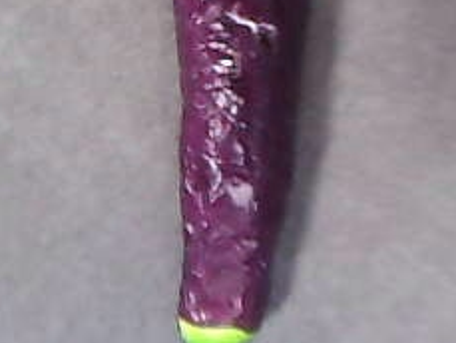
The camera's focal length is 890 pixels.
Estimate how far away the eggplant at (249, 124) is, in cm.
28.1
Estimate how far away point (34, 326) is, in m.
0.314
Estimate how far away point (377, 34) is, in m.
0.296
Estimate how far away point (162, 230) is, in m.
0.306
